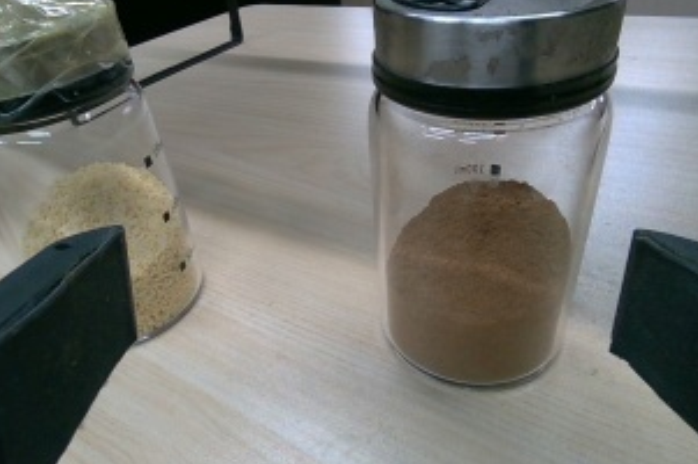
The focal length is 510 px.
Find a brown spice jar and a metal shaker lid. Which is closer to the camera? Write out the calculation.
Brown spice jar: at (478, 256), depth ~ 12.4 cm
Metal shaker lid: at (497, 33), depth ~ 9.5 cm
Compare the depths: 9.5 < 12.4
Closer: metal shaker lid
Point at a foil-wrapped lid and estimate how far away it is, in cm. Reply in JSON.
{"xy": [33, 54], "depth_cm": 12.8}
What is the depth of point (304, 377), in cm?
16.2
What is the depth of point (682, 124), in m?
0.276
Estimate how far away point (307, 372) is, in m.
0.164
